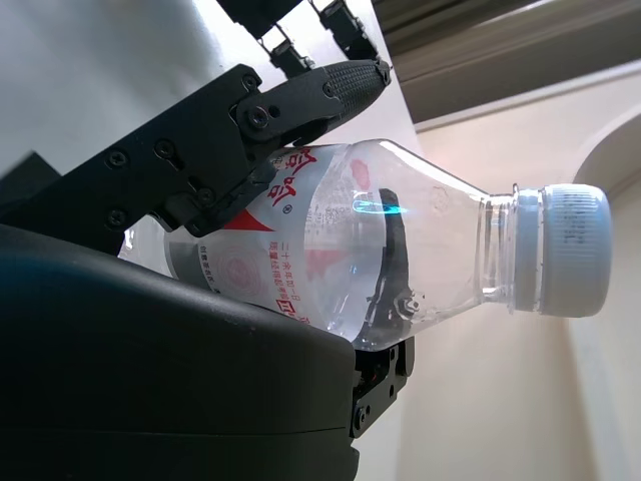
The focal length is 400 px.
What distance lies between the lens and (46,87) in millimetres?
213

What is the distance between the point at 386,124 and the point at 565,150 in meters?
0.421

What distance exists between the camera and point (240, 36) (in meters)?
0.377

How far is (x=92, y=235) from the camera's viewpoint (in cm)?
7.1

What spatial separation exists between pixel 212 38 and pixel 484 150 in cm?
82.7

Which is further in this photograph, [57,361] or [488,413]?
[488,413]

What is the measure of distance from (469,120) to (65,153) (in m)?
1.005

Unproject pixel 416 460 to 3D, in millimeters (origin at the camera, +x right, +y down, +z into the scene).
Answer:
(154, 387, 691)

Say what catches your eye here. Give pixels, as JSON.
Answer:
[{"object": "bottle", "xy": [351, 252]}]

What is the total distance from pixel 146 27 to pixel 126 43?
0.026 metres

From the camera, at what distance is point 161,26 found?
291 mm

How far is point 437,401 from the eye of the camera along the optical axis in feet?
2.489

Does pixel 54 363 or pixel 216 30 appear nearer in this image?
pixel 54 363

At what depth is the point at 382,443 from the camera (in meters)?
0.621

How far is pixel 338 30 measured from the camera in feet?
1.025

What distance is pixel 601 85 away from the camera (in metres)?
0.859

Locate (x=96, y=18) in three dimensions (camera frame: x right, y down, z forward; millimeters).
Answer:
(-145, -140, 244)

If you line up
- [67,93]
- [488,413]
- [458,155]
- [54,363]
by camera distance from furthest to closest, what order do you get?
[458,155] → [488,413] → [67,93] → [54,363]
